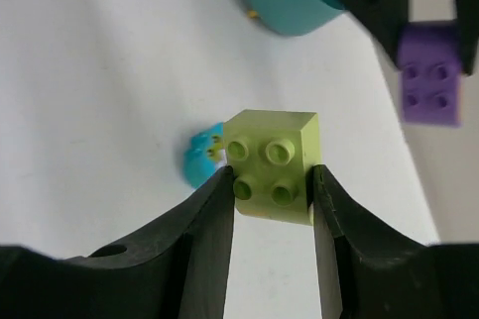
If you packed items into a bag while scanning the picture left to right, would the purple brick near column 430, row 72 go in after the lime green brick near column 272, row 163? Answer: yes
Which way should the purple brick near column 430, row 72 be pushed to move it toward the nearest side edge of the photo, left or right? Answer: right
